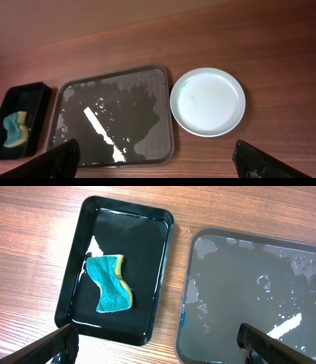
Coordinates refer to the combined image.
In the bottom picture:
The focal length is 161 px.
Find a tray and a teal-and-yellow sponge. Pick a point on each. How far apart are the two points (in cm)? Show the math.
Tray: at (237, 304), depth ~ 34.4 cm
Teal-and-yellow sponge: at (109, 283), depth ~ 31.1 cm
Difference across the image ~ 26.9 cm
Depth difference = 34.4 - 31.1 = 3.3 cm
Straight-line distance = sqrt(difference across the image**2 + depth difference**2) = sqrt(26.9**2 + 3.3**2) = 27.1 cm
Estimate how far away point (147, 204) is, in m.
0.360
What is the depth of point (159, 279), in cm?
34.3
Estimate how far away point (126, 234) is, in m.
0.350
